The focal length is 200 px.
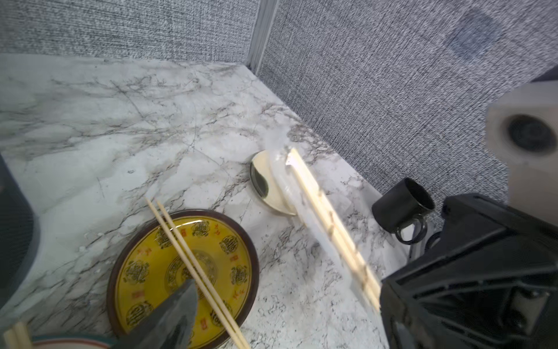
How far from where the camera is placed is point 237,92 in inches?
20.39

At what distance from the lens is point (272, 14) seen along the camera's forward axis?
1.963ft

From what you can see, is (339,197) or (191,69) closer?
(339,197)

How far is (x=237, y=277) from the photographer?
24.4 cm

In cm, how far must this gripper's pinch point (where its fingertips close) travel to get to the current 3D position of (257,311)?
17.5

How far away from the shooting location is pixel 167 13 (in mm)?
442

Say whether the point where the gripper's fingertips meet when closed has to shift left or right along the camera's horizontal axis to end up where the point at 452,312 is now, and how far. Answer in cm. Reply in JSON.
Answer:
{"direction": "right", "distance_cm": 9.4}

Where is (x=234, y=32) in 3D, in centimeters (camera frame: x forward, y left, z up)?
(58.1, 15.3, 40.6)

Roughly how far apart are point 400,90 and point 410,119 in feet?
0.237

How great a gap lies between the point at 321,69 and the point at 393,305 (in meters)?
0.603

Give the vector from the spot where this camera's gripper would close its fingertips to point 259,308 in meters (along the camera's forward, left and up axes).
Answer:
(0.142, 0.032, -0.098)

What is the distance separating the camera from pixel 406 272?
10.6 centimetres

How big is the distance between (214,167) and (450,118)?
1.706 ft

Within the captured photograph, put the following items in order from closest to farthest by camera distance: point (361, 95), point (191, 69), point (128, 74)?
point (128, 74), point (191, 69), point (361, 95)

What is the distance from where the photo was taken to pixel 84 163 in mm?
247

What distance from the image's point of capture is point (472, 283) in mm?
99

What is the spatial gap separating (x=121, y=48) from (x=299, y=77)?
44.6 centimetres

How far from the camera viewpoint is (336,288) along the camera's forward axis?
0.300 meters

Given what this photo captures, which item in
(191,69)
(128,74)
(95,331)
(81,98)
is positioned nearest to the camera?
(95,331)

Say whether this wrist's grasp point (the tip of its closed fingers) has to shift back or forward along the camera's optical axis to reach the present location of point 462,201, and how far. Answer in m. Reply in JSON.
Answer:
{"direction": "forward", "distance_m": 0.029}

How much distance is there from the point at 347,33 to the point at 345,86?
11.7cm

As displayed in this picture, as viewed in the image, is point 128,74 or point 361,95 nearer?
point 128,74

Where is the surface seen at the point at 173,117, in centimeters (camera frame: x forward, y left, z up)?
(36.1, 20.8, 10.5)

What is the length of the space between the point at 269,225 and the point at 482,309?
24.7 cm

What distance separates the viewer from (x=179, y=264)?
225 mm

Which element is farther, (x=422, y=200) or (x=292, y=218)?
(x=422, y=200)

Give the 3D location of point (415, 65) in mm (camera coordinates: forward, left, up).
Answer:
(447, -298, 242)
